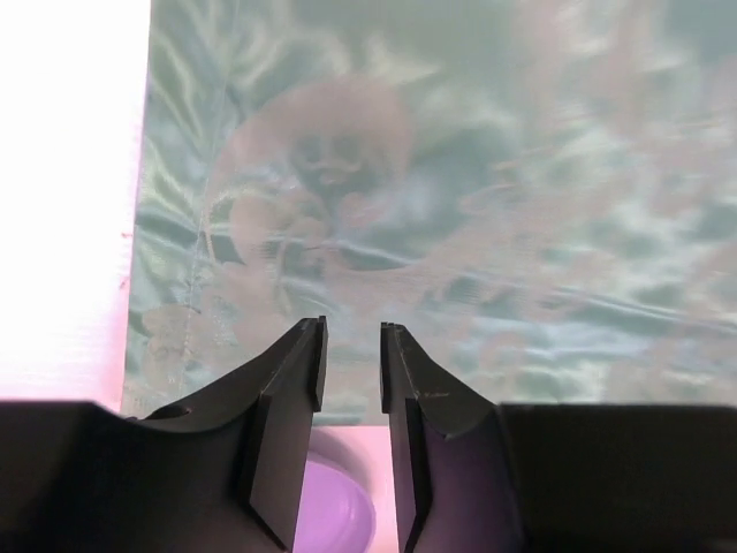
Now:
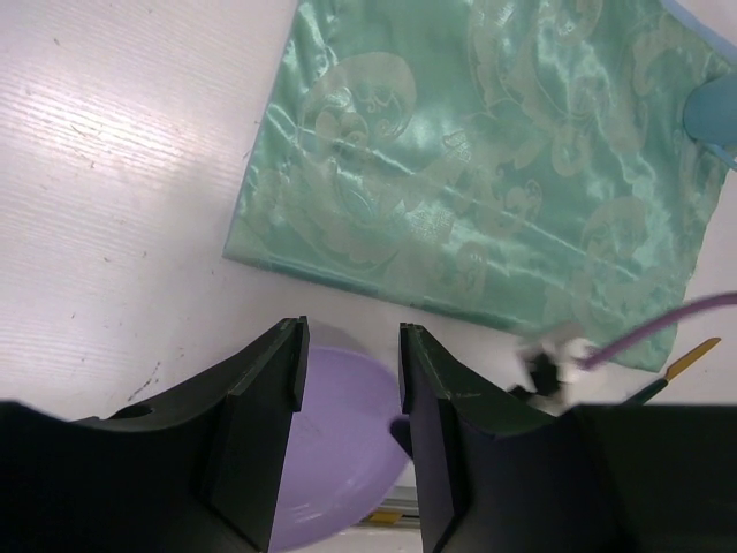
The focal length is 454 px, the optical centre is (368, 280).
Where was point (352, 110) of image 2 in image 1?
[294, 184]
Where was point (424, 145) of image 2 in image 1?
[426, 219]
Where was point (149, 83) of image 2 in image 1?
out of view
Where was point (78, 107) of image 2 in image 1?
out of view
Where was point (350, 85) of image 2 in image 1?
[285, 146]
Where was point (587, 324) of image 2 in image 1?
[661, 393]
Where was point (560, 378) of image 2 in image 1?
out of view
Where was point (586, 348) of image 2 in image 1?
out of view
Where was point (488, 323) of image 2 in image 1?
hidden
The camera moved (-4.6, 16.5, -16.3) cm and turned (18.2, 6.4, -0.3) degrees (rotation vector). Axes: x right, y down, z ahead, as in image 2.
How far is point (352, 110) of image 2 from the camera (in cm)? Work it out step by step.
Match in image 1: (294, 184)
Lens distortion: small
With the camera's turn undone = (294, 184) rotated by (-18.2, -6.4, 0.3) degrees = (242, 329)
Disparity in y = 329 − 110 = 219 px
Pixels from centre = 329 − 280 = 49 px
Depth = (focal length × move down − pixels from centre × move ahead) ÷ disparity = (454 × 16.5 − 49 × (-16.3)) ÷ 219 = (7491 − (-798.7)) ÷ 219 = 8289.7 ÷ 219 = 37.9 cm
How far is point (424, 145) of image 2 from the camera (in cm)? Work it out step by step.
Match in image 1: (426, 219)
Lens distortion: small
With the camera's turn undone = (426, 219) rotated by (-18.2, -6.4, 0.3) degrees = (375, 365)
Disparity in y = 365 − 145 = 220 px
Pixels from centre = 365 − 280 = 85 px
Depth = (focal length × move down − pixels from centre × move ahead) ÷ disparity = (454 × 16.5 − 85 × (-16.3)) ÷ 220 = (7491 − (-1385.5)) ÷ 220 = 8876.5 ÷ 220 = 40.3 cm
